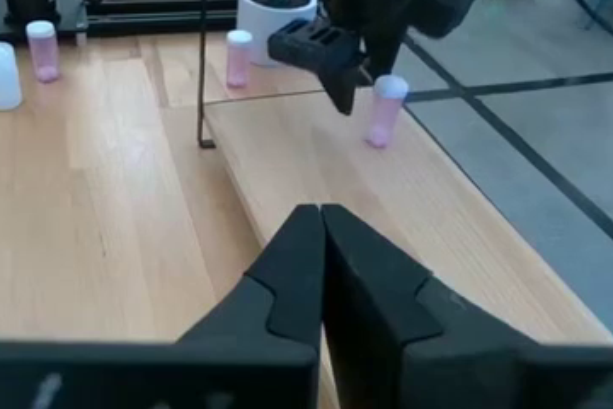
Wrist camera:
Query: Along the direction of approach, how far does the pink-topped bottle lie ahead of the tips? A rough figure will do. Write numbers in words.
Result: fourteen inches
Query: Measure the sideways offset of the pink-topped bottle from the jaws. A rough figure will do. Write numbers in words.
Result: right by four inches
